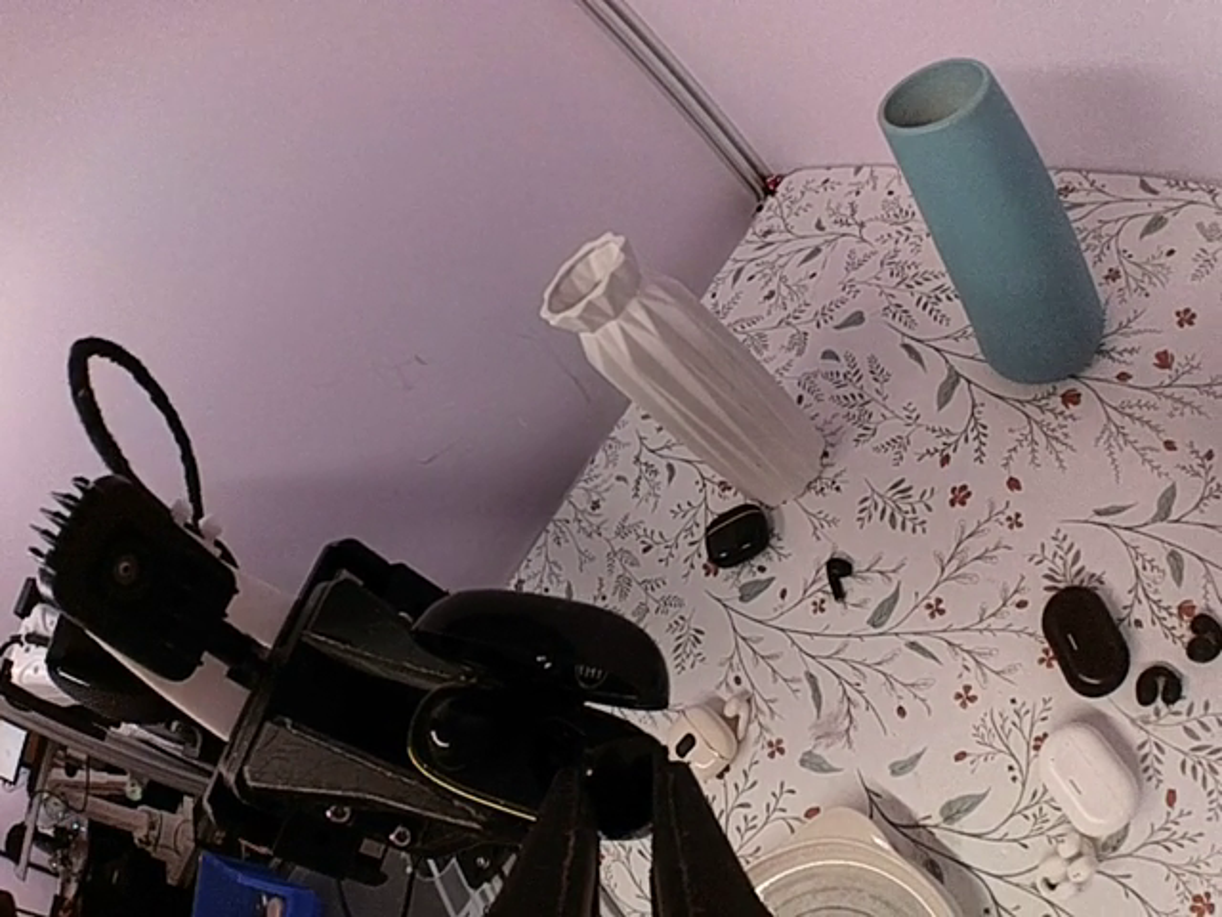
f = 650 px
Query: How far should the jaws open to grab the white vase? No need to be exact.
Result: Measured across, the white vase comes to 8 centimetres.
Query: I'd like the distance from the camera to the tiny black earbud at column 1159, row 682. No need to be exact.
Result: The distance between the camera and the tiny black earbud at column 1159, row 682 comes out to 24 centimetres.
